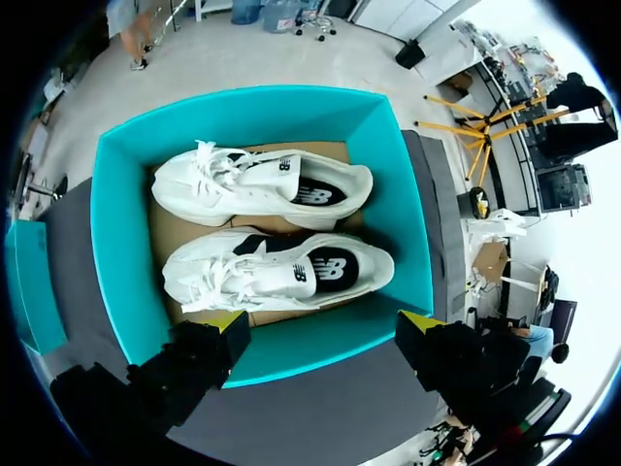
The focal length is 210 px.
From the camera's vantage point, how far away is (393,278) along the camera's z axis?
29.4 cm

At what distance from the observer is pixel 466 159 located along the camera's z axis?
1.641 metres

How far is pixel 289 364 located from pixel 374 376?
28.2 centimetres

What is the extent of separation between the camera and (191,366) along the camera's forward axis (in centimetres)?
5.1

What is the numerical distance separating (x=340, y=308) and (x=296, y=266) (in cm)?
14.0

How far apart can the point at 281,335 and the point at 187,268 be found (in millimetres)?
148

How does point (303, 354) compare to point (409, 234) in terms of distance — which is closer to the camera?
point (303, 354)

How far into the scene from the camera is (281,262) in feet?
0.678

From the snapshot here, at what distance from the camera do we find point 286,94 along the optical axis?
181mm

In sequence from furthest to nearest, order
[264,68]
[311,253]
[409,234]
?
[264,68] > [311,253] > [409,234]

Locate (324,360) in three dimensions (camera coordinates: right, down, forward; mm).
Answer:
(1, 121, 178)

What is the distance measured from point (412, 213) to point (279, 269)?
16.8 centimetres

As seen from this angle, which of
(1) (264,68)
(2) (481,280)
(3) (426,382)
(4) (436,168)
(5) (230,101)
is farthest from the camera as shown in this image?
(2) (481,280)

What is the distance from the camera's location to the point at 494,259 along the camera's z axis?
1.411 meters

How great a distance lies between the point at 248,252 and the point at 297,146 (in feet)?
0.638

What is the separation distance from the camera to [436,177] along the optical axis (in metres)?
0.423

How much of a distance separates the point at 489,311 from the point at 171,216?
2.867m

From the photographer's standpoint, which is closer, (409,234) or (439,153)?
(409,234)

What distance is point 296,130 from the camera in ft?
0.891

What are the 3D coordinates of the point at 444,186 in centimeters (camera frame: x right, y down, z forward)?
(30.1, -13.0, 43.3)

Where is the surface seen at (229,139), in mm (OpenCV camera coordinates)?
(-136, -143, 246)

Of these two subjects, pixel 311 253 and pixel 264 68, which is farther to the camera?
pixel 264 68

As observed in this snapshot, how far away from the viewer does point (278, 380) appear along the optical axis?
11.58 inches
